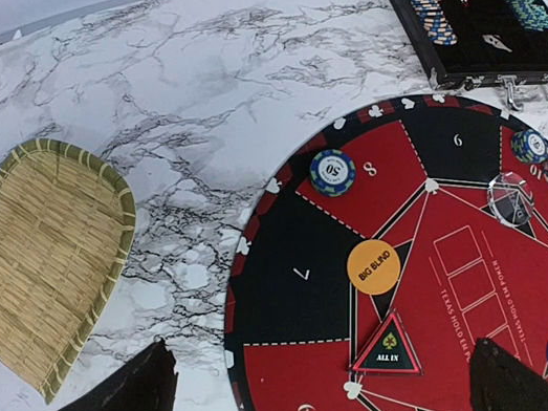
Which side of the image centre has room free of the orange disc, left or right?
left
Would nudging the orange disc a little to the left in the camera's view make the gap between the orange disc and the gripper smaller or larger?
smaller
